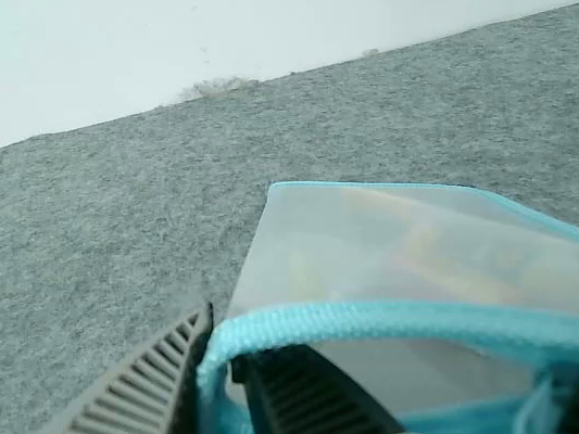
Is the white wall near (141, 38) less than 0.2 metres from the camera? no
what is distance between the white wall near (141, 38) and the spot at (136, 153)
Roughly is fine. 0.09 metres
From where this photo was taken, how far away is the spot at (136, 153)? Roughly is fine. 0.35 metres
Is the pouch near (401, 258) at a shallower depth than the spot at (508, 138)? yes
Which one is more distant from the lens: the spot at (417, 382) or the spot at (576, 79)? the spot at (576, 79)
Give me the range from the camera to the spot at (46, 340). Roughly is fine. 0.24 metres
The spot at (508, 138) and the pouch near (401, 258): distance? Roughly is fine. 0.15 metres
